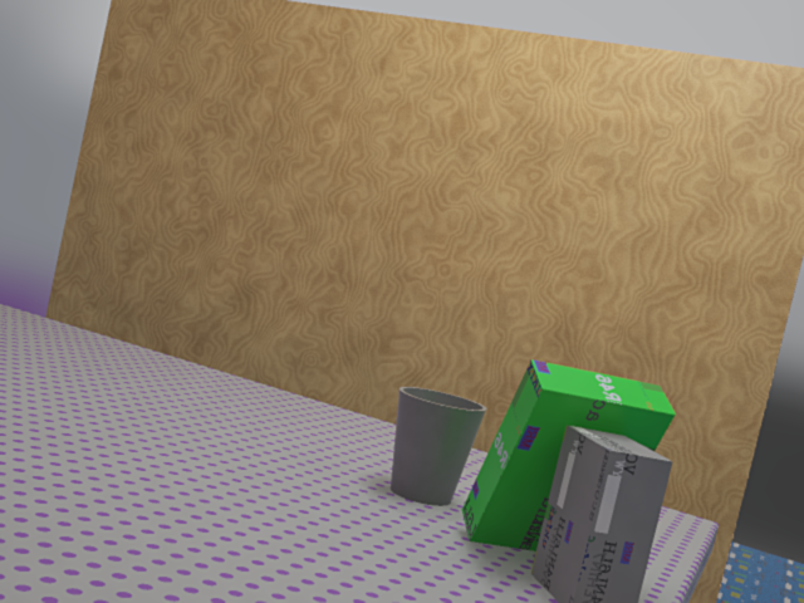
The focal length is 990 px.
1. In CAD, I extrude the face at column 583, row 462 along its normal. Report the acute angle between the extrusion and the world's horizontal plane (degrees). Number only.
0
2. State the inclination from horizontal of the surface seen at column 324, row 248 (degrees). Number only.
90
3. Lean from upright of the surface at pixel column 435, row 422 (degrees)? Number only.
8
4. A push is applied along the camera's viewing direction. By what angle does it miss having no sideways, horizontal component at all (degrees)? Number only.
87
